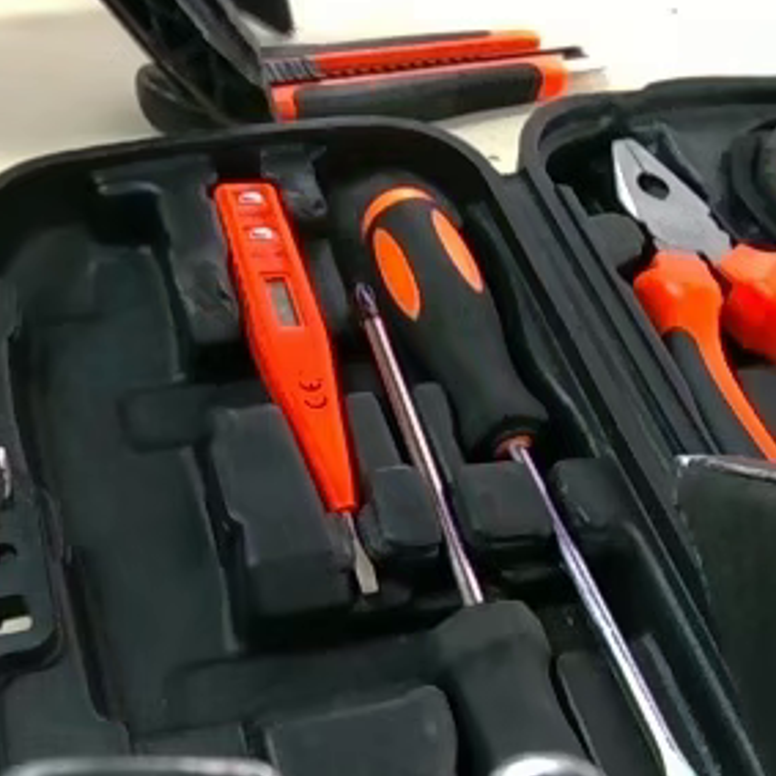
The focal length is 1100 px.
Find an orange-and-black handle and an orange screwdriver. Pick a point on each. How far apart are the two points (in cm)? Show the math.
Orange-and-black handle: at (437, 305), depth ≈ 25.6 cm
Orange screwdriver: at (278, 308), depth ≈ 25.7 cm
Offset in the image plane ≈ 3.7 cm
Depth offset = 25.7 − 25.6 = 0.1 cm
Total distance = √(offset in the image plane² + depth offset²) = √(3.7² + 0.1²) = 3.7 cm
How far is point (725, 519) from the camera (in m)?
0.093
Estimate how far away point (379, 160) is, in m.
0.298
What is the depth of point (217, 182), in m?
0.290
